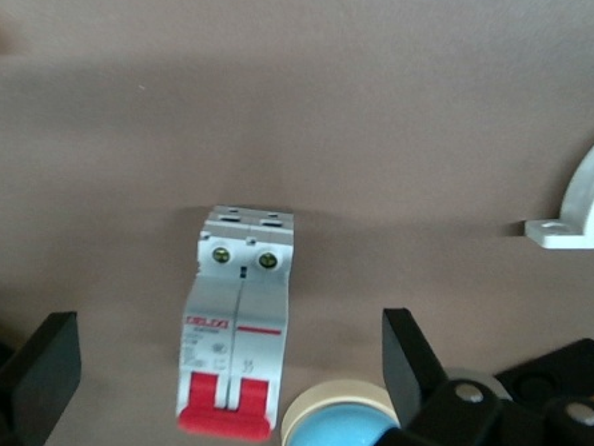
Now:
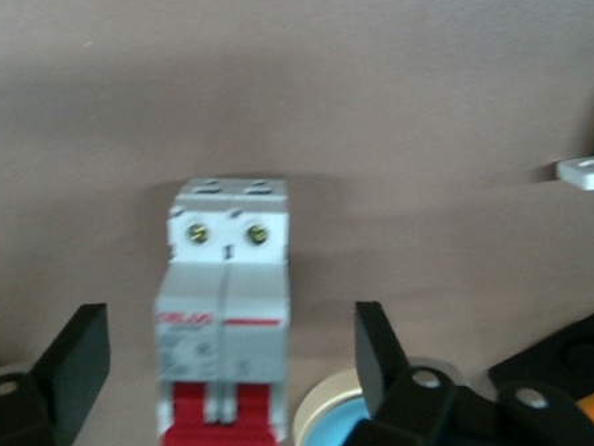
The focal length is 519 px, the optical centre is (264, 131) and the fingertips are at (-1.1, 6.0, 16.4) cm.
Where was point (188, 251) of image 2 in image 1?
[212, 268]
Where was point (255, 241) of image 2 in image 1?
[266, 265]
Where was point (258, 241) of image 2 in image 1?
[268, 265]
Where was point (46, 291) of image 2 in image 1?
[84, 288]
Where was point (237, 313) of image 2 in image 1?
[247, 322]
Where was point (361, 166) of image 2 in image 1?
[358, 208]
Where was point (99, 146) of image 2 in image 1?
[143, 171]
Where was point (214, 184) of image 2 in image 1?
[235, 213]
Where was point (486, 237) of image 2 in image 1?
[460, 278]
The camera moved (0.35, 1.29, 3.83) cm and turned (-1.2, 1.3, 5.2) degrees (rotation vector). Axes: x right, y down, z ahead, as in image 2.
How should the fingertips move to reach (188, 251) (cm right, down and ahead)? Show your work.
Match in image 1: (212, 268)
Lens distortion: small
With the camera's turn undone = (212, 268) rotated by (1.2, -1.3, -5.2) degrees = (213, 261)
Parallax in x = 213 − 188 = 25 px
Pixels from centre = 213 − 264 = -51 px
Depth = (focal length × move right − pixels from centre × move ahead) / parallax = (519 × 0.35 − (-51) × 3.83) / 25 = (181.65 − (-195.33)) / 25 = 376.98 / 25 = 15.1 cm
Right of the camera = (x − centre x) × depth / focal length = (188 − 264) × 15.1 / 519 = -2.2 cm
Down from the camera = (y − centre y) × depth / focal length = (251 − 131) × 15.1 / 519 = 3.5 cm
Offset = (right, down, depth) − fingertips = (-2.2, 3.5, 15.1) − (-1.1, 6.0, 16.4) = (-1.1, -2.5, -1.3) cm
Between the fingers? no
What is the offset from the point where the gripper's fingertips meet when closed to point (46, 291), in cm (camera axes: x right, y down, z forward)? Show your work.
Match in image 1: (84, 288)
Lens distortion: small
With the camera's turn undone = (84, 288) rotated by (1.2, -1.3, -5.2) degrees = (86, 294)
Parallax in x = 86 − 46 = 40 px
Pixels from centre = 86 − 264 = -178 px
Depth = (focal length × move right − pixels from centre × move ahead) / parallax = (519 × 0.35 − (-178) × 3.83) / 40 = (181.65 − (-681.74)) / 40 = 863.39 / 40 = 21.6 cm
Right of the camera = (x − centre x) × depth / focal length = (46 − 264) × 21.6 / 519 = -9.1 cm
Down from the camera = (y − centre y) × depth / focal length = (291 − 131) × 21.6 / 519 = 6.7 cm
Offset = (right, down, depth) − fingertips = (-9.1, 6.7, 21.6) − (-1.1, 6.0, 16.4) = (-8.0, 0.7, 5.2) cm
Between the fingers? no
